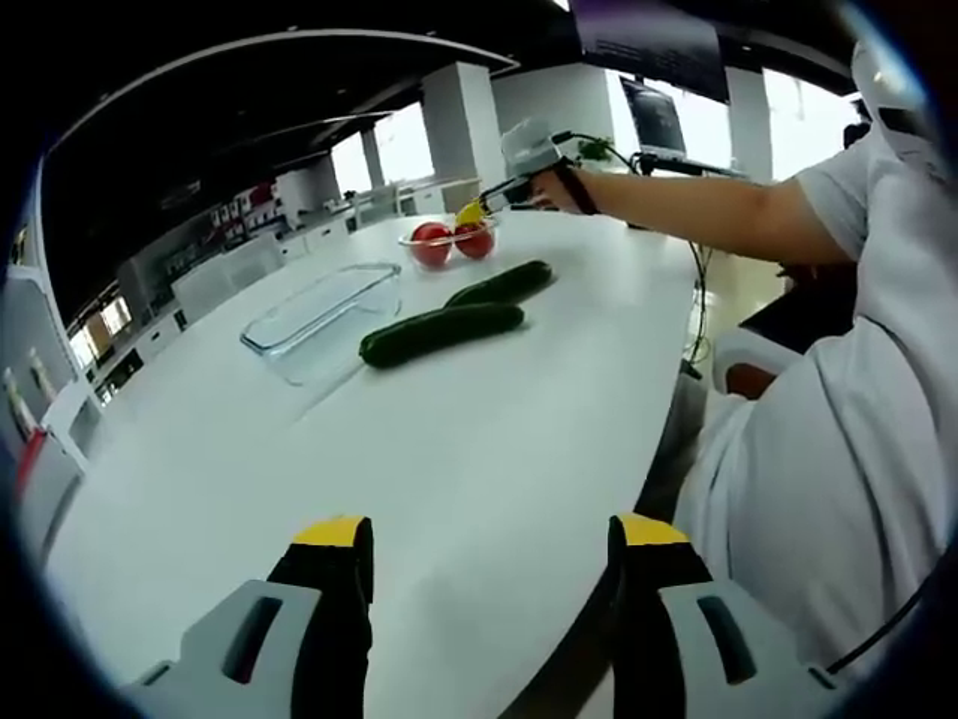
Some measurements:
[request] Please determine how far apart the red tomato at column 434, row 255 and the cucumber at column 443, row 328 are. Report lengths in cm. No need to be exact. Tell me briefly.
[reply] 23 cm or so.
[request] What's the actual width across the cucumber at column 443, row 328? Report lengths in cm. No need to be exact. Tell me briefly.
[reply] roughly 4 cm
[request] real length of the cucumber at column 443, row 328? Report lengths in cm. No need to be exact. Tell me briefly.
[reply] 15 cm, roughly.
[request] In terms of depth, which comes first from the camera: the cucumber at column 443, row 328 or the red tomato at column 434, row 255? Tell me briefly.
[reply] That's the cucumber.
